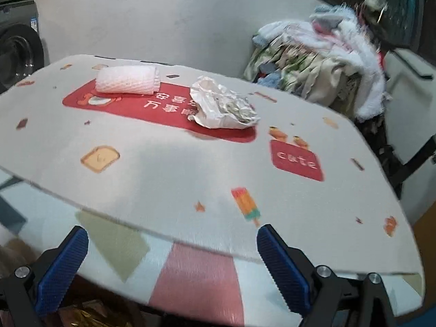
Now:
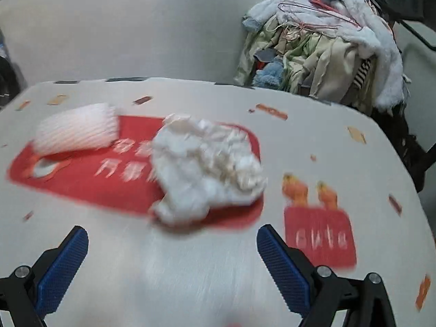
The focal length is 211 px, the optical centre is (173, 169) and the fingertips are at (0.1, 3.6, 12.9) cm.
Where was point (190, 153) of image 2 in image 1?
[213, 95]
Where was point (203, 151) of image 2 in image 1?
[220, 98]
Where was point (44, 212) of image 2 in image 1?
[102, 122]
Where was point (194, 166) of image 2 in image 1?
[215, 103]
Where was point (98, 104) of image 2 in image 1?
[148, 66]
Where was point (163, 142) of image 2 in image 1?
[197, 87]
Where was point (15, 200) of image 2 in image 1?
[73, 115]
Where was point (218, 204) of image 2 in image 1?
[229, 123]
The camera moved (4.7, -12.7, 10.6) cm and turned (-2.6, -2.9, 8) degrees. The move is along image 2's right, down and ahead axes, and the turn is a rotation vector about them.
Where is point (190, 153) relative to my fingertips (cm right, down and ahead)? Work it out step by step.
In image 1: (213, 95)
Lens distortion: too large to triangulate
Depth: about 20.0 cm
Right of the camera = (x - centre x) * depth / focal length = (190 - 173) * 20.0 / 211 = 1.6 cm
Down from the camera = (y - centre y) * depth / focal length = (153 - 169) * 20.0 / 211 = -1.5 cm
Offset = (right, down, depth) - fingertips = (1.6, -1.5, 20.0) - (0.1, 3.6, 12.9) = (1.5, -5.1, 7.1) cm
Between the fingers? no
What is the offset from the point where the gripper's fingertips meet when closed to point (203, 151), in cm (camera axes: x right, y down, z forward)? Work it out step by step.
In image 1: (220, 98)
Lens distortion: too large to triangulate
Depth: about 20.3 cm
Right of the camera = (x - centre x) * depth / focal length = (203 - 173) * 20.3 / 211 = 2.9 cm
Down from the camera = (y - centre y) * depth / focal length = (151 - 169) * 20.3 / 211 = -1.7 cm
Offset = (right, down, depth) - fingertips = (2.9, -1.7, 20.3) - (0.1, 3.6, 12.9) = (2.8, -5.3, 7.4) cm
Between the fingers? no
